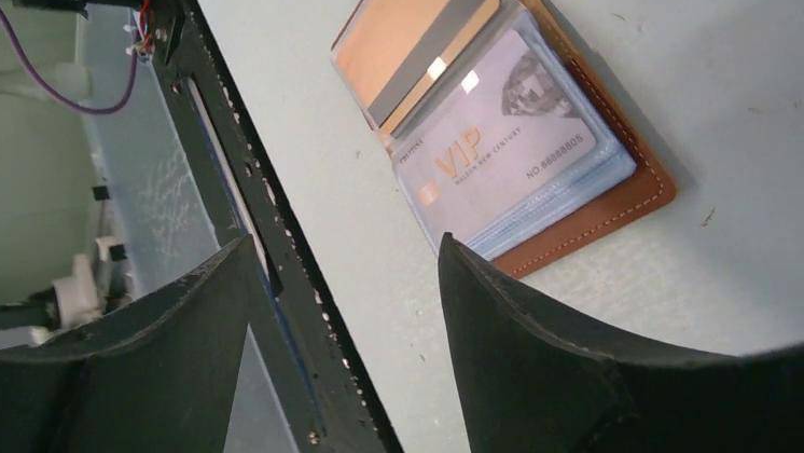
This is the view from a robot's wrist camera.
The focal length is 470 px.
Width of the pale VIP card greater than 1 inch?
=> Yes.
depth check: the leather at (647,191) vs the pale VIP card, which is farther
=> The pale VIP card.
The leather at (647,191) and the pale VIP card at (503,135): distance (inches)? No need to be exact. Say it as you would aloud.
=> Two inches.
